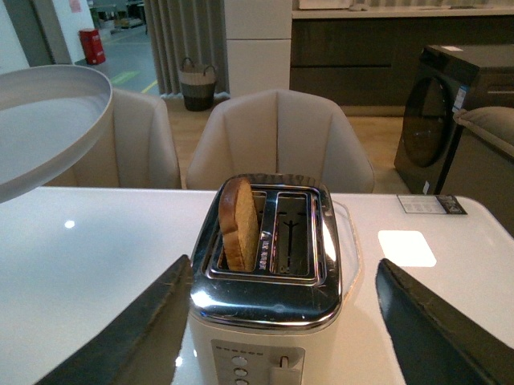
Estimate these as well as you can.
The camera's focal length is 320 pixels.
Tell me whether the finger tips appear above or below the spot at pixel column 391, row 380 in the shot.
above
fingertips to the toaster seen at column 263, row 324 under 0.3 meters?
yes
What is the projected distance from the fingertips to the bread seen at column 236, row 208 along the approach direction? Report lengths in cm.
21.3 centimeters
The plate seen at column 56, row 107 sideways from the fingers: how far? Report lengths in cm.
21.5 centimeters left
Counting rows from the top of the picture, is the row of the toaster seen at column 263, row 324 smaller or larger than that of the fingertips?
larger
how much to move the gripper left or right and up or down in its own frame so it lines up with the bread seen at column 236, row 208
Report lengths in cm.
3.1 centimeters left; 11.3 centimeters down
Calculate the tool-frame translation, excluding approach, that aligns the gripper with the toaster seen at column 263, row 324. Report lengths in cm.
0.3 centimeters left; 15.4 centimeters down
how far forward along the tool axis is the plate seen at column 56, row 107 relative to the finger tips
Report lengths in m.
0.252 meters
